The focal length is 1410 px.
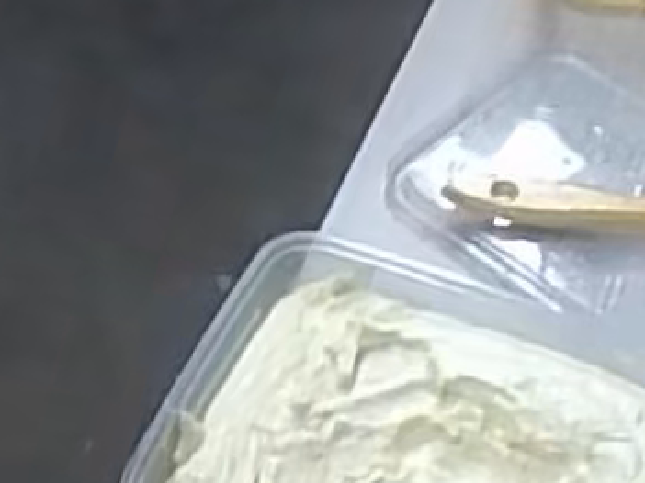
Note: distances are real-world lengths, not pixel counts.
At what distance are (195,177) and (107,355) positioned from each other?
1.574 feet

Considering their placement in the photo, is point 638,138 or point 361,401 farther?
point 638,138

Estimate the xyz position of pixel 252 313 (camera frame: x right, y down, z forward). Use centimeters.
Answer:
(-2.3, 2.3, 46.4)

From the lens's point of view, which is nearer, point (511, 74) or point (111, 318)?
point (511, 74)

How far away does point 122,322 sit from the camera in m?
1.371

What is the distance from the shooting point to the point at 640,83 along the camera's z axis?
24.03 inches

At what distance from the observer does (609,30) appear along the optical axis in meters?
0.630

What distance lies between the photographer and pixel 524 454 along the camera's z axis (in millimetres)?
441

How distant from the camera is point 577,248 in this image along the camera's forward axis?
551 mm

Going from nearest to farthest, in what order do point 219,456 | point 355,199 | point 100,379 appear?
point 219,456 < point 355,199 < point 100,379

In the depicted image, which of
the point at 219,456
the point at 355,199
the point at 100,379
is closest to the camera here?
the point at 219,456

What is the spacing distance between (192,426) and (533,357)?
4.33 inches

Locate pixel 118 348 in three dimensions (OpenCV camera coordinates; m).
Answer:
(-0.192, 0.101, 1.362)

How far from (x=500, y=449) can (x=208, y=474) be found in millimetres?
92

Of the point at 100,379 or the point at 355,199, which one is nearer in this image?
the point at 355,199

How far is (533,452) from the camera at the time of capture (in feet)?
1.444

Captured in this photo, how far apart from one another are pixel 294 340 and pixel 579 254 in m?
0.144

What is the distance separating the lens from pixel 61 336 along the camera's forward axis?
1378mm

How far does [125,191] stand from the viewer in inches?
71.73

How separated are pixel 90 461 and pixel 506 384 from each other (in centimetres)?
94.1

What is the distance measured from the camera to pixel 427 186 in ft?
1.863

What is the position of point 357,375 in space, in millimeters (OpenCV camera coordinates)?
(11, 43, 457)

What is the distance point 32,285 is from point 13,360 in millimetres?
79
